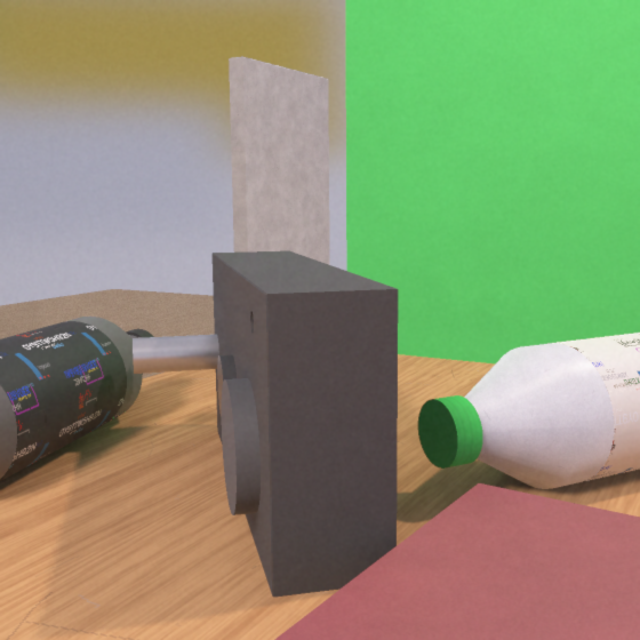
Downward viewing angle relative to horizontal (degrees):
9
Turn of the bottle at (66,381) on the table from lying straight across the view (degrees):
75
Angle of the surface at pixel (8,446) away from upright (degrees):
11
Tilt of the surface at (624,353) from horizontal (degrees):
28
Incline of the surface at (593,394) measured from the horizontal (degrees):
60
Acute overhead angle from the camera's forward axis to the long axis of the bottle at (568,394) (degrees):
64
